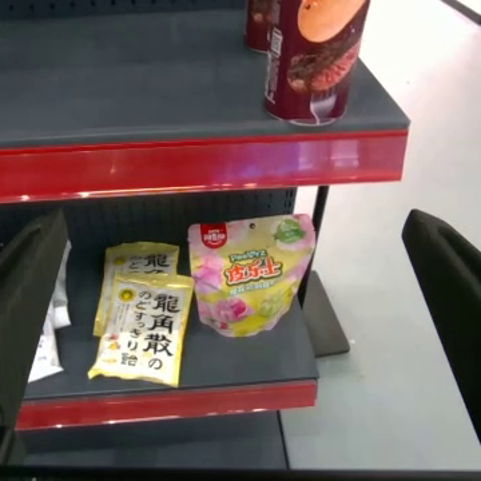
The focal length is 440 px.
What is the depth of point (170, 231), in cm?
81.6
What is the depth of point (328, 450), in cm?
104.3
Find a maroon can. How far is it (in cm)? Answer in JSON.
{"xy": [317, 26], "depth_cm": 28.2}
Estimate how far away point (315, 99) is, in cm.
31.5
